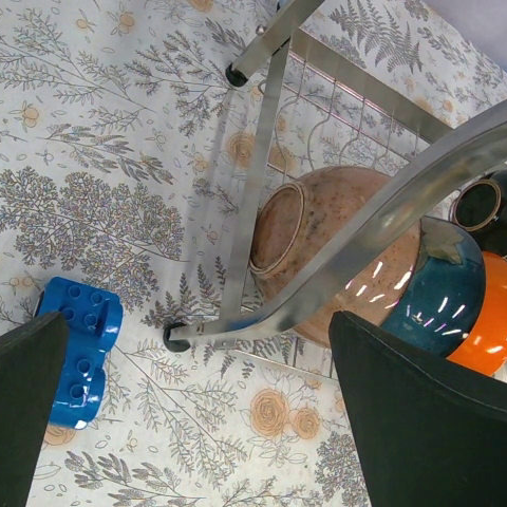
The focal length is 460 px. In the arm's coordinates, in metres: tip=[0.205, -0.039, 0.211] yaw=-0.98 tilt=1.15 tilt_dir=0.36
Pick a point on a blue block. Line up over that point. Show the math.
Blue block: at (79, 349)
Where the gripper would land: (84, 338)
Error right in the image ≈ -0.004 m
Error up in the image ≈ -0.007 m
Image right, in the arm's axes = (cos(yaw), sin(yaw)) = (cos(-0.98), sin(-0.98)) = (0.557, -0.830)
Image up, in the arm's axes = (-sin(yaw), cos(yaw)) = (0.830, 0.557)
Move = error right * image right + error up * image up = -0.004 * (0.557, -0.830) + (-0.007) * (0.830, 0.557) = (-0.008, -0.001) m
Target = tip + move = (0.205, -0.039) + (-0.008, -0.001) = (0.197, -0.040) m
Distance to move = sqrt((-0.008)^2 + (-0.001)^2) = 0.008 m
Lined up before moving (within 0.02 m)? 0.008 < 0.02, so yes
